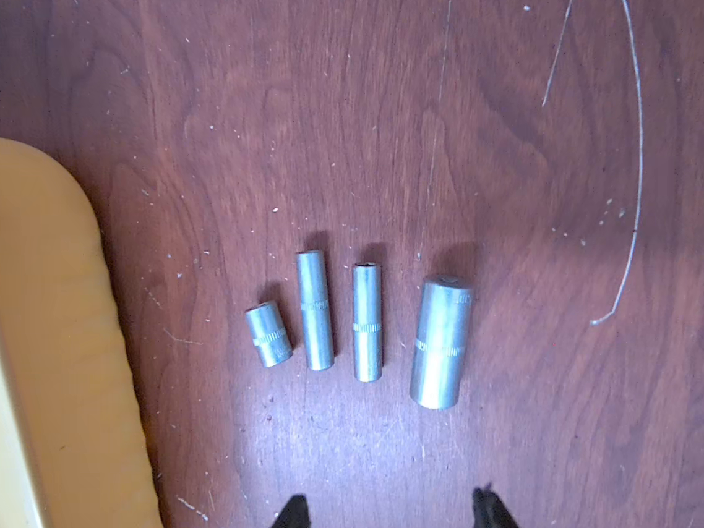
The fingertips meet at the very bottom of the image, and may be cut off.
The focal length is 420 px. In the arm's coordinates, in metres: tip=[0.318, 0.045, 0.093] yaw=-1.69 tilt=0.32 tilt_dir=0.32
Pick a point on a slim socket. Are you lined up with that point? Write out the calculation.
Slim socket: pixel (312, 263)
Where the gripper would land: (427, 394)
Error right in the image ~ -0.048 m
Error up in the image ~ 0.045 m
Image right, in the arm's axes = (cos(yaw), sin(yaw)) = (cos(-1.69), sin(-1.69)) = (-0.119, -0.993)
Image up, in the arm's axes = (-sin(yaw), cos(yaw)) = (0.993, -0.119)
Move = error right * image right + error up * image up = -0.048 * (-0.119, -0.993) + 0.045 * (0.993, -0.119) = (0.050, 0.042) m
New position = tip + move = (0.318, 0.045) + (0.050, 0.042) = (0.368, 0.087) m
Distance to move = sqrt(0.050**2 + 0.042**2) = 0.065 m
Lined up (within 0.02 m)? 0.065 >= 0.02, so no
